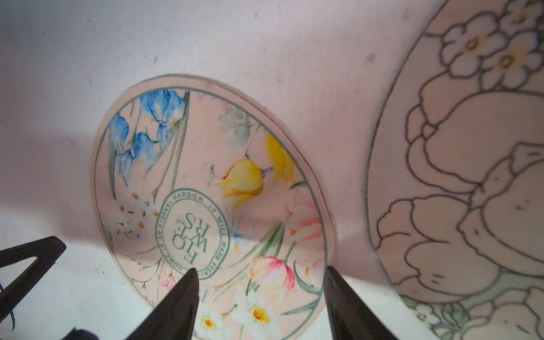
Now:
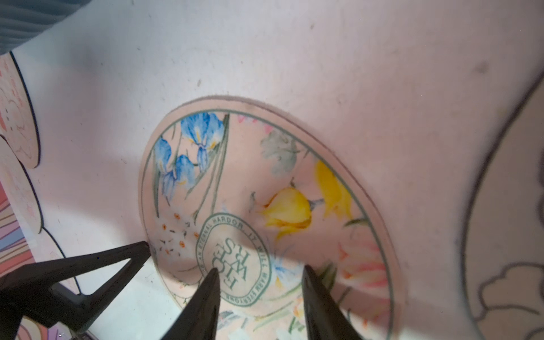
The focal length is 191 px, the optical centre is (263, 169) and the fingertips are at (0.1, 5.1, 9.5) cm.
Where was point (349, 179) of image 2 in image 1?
[292, 148]
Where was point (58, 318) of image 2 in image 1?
out of view
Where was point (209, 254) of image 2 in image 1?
[169, 231]
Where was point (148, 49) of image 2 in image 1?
[100, 21]
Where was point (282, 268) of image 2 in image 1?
[239, 235]
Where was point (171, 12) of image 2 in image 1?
out of view
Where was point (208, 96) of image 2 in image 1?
[169, 74]
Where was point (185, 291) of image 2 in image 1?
[144, 273]
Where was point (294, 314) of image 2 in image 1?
[250, 275]
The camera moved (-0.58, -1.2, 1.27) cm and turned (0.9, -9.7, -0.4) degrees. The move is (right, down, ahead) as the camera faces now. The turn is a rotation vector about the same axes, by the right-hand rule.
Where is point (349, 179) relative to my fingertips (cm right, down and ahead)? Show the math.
Match in image 1: (292, 148)
Lens distortion: small, but non-square pixels can throw off triangulation
Depth ≈ 7.8 cm
Right of the camera = (x - centre x) * depth / focal length = (349 - 263) * 7.8 / 191 = 3.5 cm
Down from the camera = (y - centre y) * depth / focal length = (179 - 169) * 7.8 / 191 = 0.4 cm
From the fingertips = (right, down, depth) - fingertips = (3.5, 0.4, 7.8) - (0.1, 5.1, 9.5) = (3.4, -4.7, -1.7) cm
Between the fingers? no
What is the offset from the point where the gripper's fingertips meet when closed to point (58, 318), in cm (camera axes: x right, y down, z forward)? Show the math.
Match in image 1: out of view, so can't triangulate
Depth ≈ 14.4 cm
Right of the camera ≈ -15.6 cm
Down from the camera ≈ 10.6 cm
From the fingertips = (right, down, depth) - fingertips = (-15.6, 10.6, 14.4) - (0.1, 5.1, 9.5) = (-15.7, 5.5, 4.9) cm
Between the fingers? no
